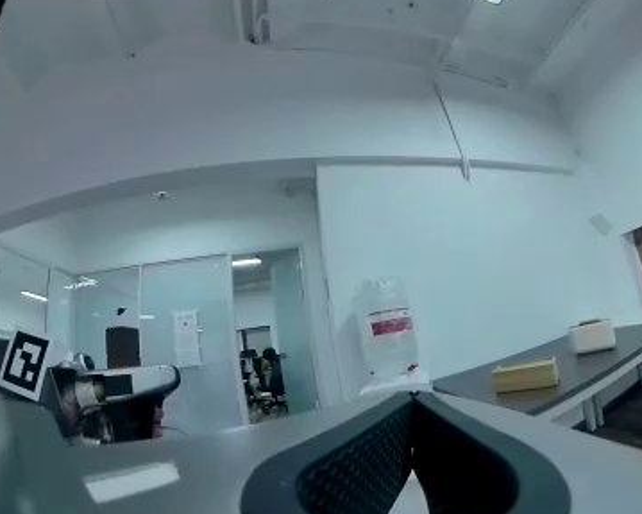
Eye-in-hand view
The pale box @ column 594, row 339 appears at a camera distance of 27.4 inches.
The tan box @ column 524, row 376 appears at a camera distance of 26.7 inches.
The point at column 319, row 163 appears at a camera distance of 66.8 inches.
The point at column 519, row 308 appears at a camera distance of 53.0 inches.
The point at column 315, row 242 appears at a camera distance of 139.9 inches.
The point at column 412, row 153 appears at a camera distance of 65.3 inches.
